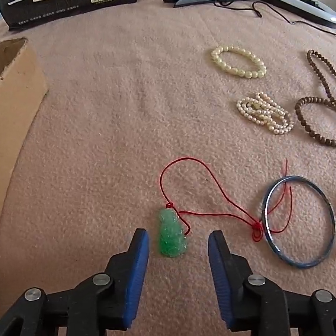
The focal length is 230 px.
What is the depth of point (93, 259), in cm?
13.0
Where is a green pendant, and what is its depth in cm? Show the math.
Position in the image: (171, 233)
Endpoints: (172, 209), (172, 257)
Size in the image = 257 - 209 = 48 px
Actual size ~ 3.0 cm
Depth = focal length * actual size / size in the image = 230 * 3.0 / 48 = 14.4 cm
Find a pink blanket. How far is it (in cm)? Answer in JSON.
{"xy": [119, 122], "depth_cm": 17.7}
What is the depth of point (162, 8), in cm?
29.0
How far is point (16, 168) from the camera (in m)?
0.153
